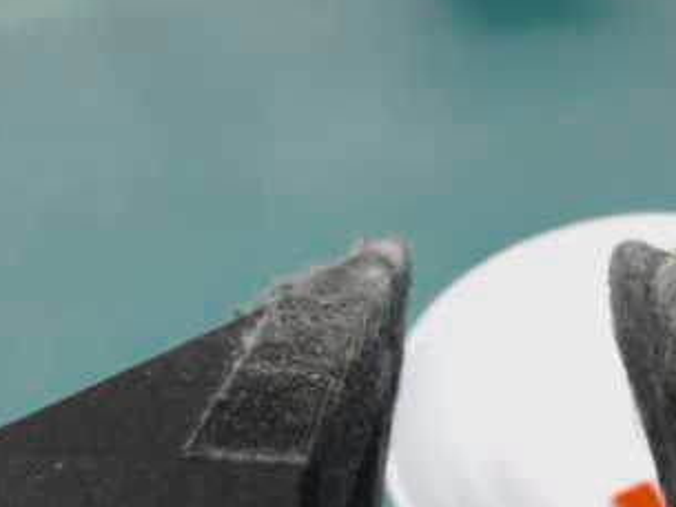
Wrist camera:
Input: the depth at the spot at pixel (x=475, y=373) (centimetres)? A rough figure will do.
Output: 45
Input: Looking at this photo, is the spot at pixel (x=173, y=304) or the spot at pixel (x=207, y=40) farther from where the picture was taken?
Output: spot at pixel (x=207, y=40)
Input: I'm trying to figure out if the spot at pixel (x=608, y=173) or the spot at pixel (x=426, y=12) is closer to the camera. Which?
Output: spot at pixel (x=608, y=173)
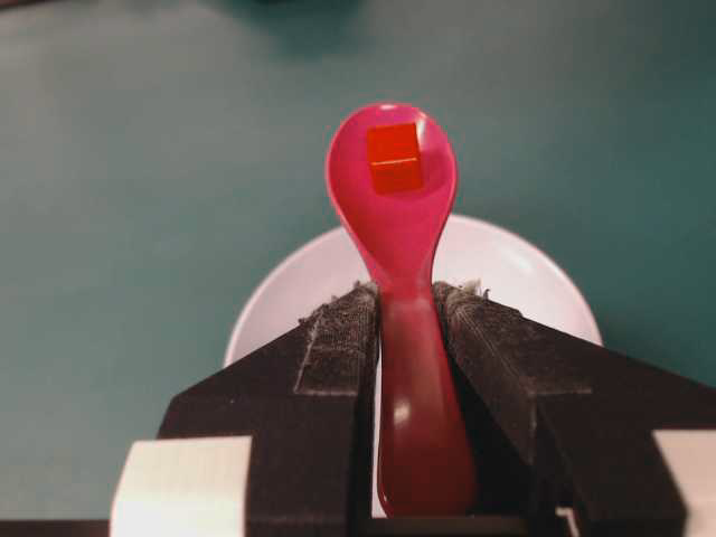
Input: the depth at the spot at pixel (x=141, y=432) (centimetres)? A rough figure will do.
Output: 37
Input: Looking at this photo, is the spot at pixel (x=402, y=440) or the spot at pixel (x=279, y=216) farther from where the picture was taken?
Output: spot at pixel (x=279, y=216)
Input: I'm trying to figure out if the spot at pixel (x=102, y=379) or the spot at pixel (x=677, y=87) is closer to the camera. Which?
Output: spot at pixel (x=102, y=379)
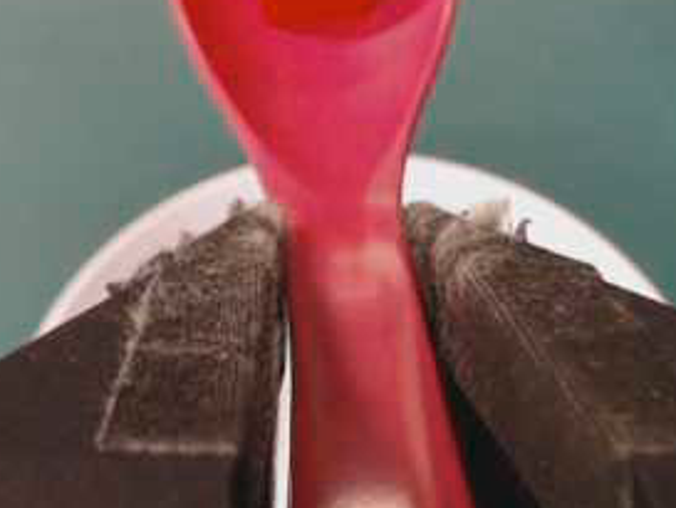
Input: the depth at the spot at pixel (x=573, y=231) (centimetres)? A rough figure will do.
Output: 38
